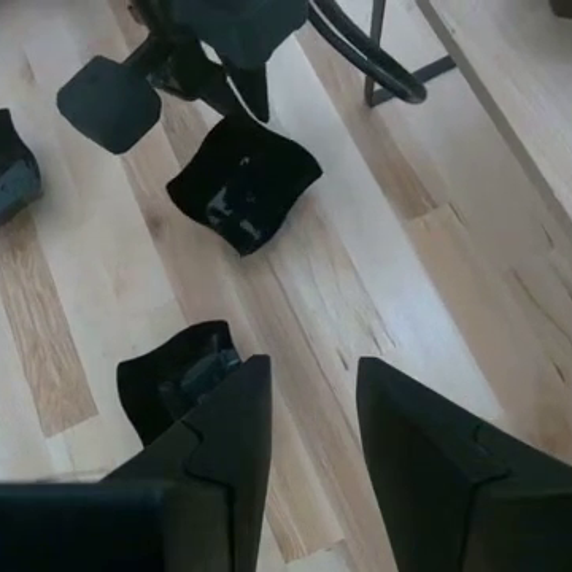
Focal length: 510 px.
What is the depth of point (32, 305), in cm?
40.9
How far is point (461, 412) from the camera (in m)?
0.08
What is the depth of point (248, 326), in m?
0.38
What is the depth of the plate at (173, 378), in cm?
34.7
